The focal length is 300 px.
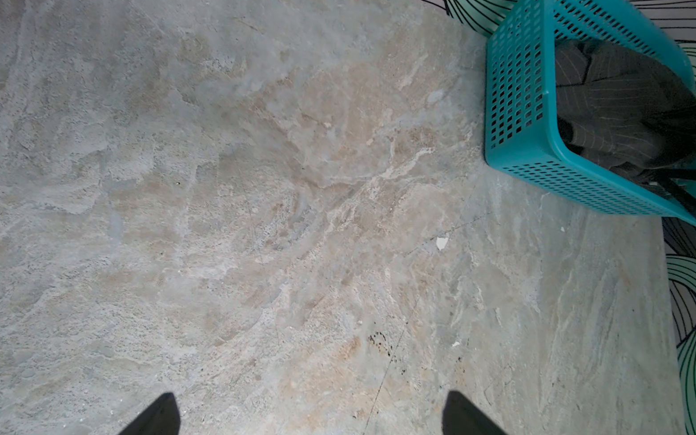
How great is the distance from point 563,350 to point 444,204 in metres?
0.274

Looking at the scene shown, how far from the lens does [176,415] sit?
83 millimetres

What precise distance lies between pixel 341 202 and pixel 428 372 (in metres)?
0.199

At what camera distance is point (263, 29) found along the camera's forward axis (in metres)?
0.309

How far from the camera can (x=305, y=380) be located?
26.7 centimetres

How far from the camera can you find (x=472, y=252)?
0.400 metres

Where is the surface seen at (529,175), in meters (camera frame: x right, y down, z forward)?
(0.235, -0.051, 0.431)

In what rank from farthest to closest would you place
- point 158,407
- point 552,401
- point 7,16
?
point 552,401
point 7,16
point 158,407

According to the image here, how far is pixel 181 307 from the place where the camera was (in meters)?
0.228

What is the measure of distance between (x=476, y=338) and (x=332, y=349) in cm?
19.4

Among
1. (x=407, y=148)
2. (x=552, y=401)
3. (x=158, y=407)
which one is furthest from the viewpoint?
(x=552, y=401)

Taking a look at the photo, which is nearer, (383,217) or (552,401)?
(383,217)

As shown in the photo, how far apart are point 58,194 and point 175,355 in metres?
0.146

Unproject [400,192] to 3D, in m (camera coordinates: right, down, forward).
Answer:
(0.058, -0.026, 0.361)

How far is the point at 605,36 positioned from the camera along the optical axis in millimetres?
497

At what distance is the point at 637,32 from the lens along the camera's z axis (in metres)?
0.491

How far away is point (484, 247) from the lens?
41.2 centimetres

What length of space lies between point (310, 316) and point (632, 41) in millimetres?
593

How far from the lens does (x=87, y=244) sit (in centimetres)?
20.4

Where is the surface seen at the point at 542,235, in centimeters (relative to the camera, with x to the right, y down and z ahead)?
(28.0, 2.7, 47.6)

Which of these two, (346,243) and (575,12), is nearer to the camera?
(346,243)

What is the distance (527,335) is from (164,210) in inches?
18.10

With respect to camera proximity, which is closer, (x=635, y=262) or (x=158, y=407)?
(x=158, y=407)
